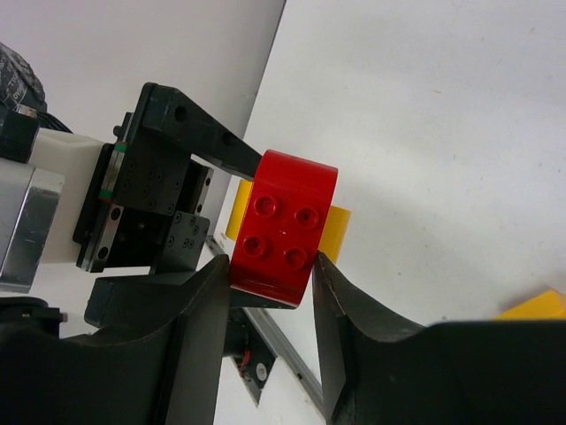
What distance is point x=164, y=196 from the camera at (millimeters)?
About 195 mm

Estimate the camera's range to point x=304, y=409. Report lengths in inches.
About 20.9 in

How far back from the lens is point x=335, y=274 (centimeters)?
About 11.4 cm

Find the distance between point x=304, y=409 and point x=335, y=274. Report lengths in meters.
About 0.501 m

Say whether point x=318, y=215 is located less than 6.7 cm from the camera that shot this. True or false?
False

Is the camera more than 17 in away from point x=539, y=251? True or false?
False

